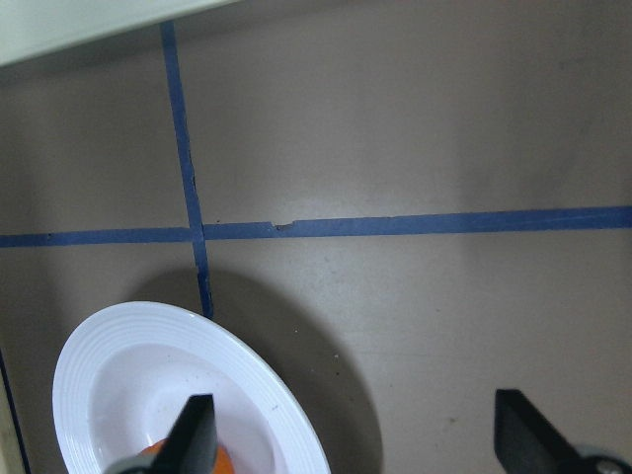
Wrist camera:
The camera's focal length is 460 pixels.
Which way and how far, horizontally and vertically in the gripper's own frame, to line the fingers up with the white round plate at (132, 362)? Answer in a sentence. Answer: You'd move 0.136 meters left and 0.042 meters down.
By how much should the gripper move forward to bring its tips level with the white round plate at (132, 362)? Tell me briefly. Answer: Roughly 0.142 meters ahead of the tips.
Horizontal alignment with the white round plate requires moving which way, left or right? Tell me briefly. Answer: Left, that's it.
